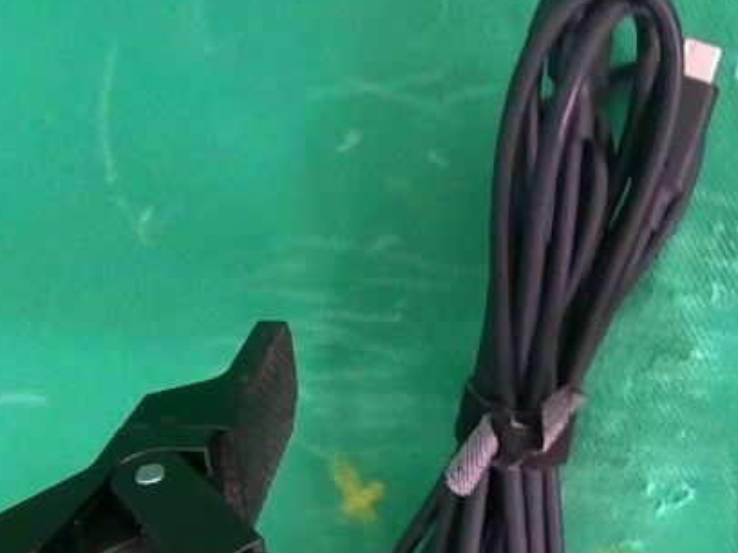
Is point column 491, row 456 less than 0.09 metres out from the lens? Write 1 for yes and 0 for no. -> 0
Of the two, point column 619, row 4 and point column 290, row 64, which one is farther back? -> point column 290, row 64
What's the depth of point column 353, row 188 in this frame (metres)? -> 0.177 metres
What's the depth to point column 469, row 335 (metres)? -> 0.177 metres
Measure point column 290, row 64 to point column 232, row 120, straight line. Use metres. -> 0.018 metres
